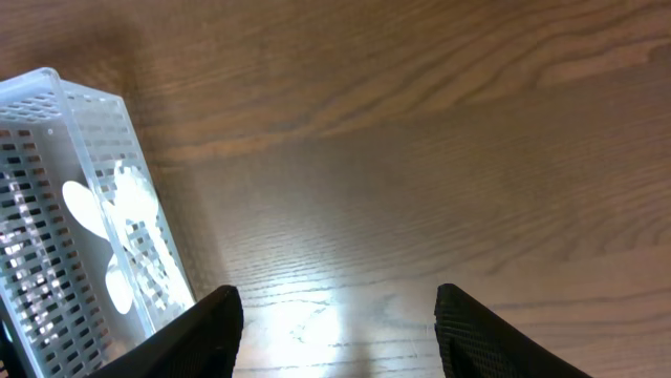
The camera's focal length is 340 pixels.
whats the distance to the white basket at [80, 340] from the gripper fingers 38.7 cm
